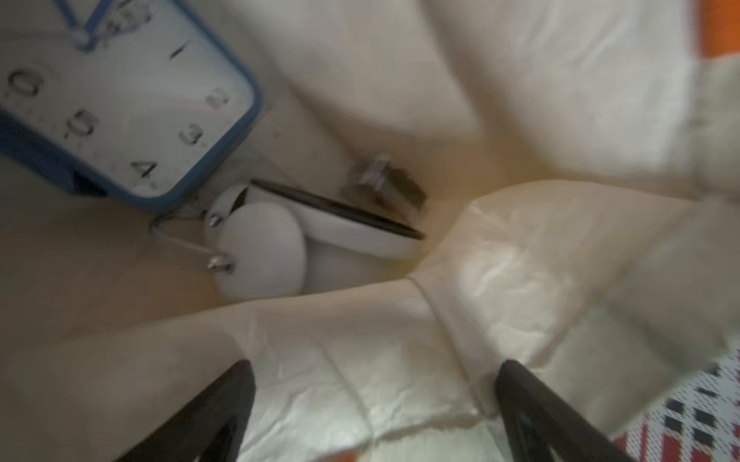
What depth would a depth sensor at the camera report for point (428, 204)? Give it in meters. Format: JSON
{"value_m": 0.224}
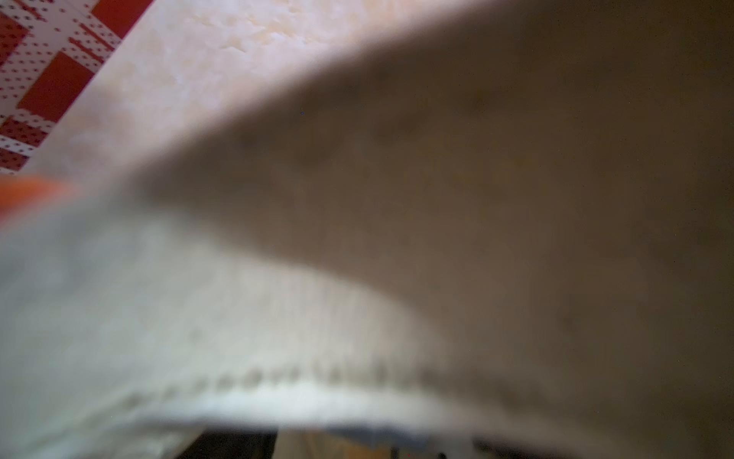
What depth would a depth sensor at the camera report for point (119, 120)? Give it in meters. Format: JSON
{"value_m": 0.239}
